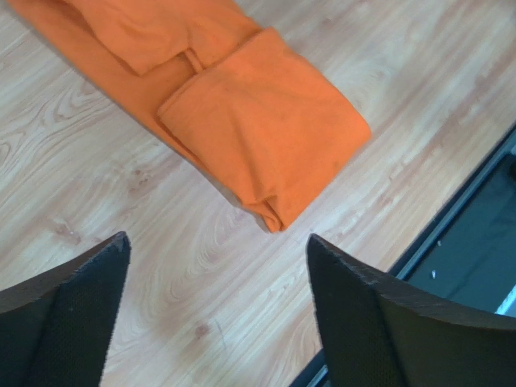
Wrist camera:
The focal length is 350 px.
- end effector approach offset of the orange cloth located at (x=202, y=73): 23 centimetres
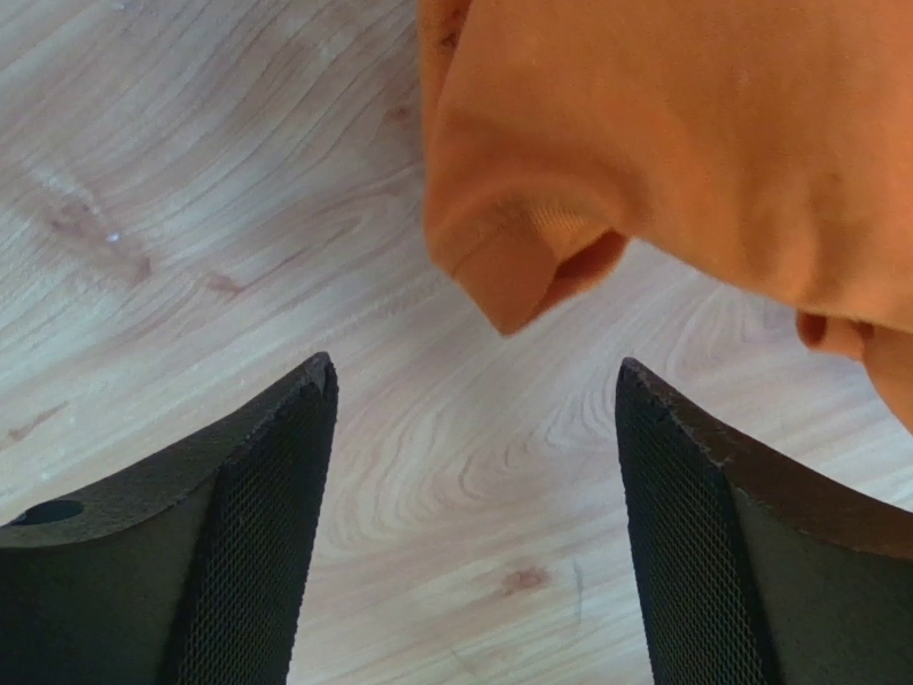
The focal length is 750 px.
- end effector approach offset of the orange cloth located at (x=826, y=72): 1 centimetre
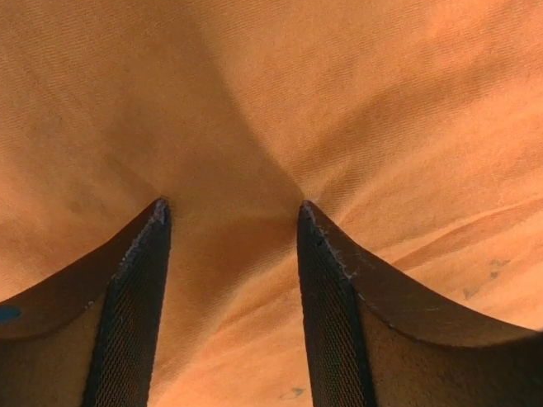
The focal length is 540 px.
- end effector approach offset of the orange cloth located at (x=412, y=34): 2 centimetres
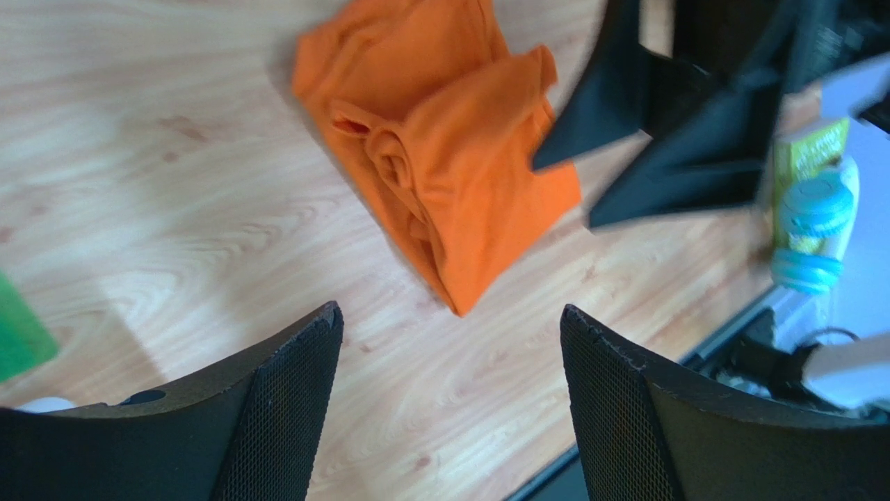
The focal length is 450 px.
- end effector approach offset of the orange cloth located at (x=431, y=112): 19 centimetres
